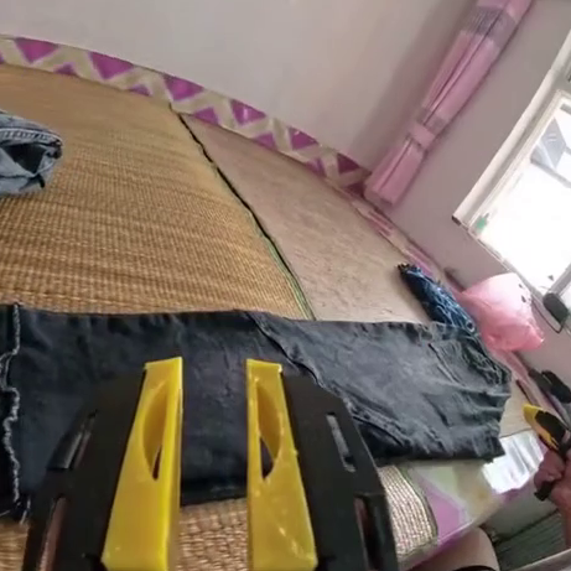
the surface at (232, 138) depth value - 207 cm
the surface at (458, 382) depth value - 77 cm
the surface at (94, 108) depth value - 115 cm
the surface at (250, 171) depth value - 145 cm
the surface at (503, 444) depth value - 73 cm
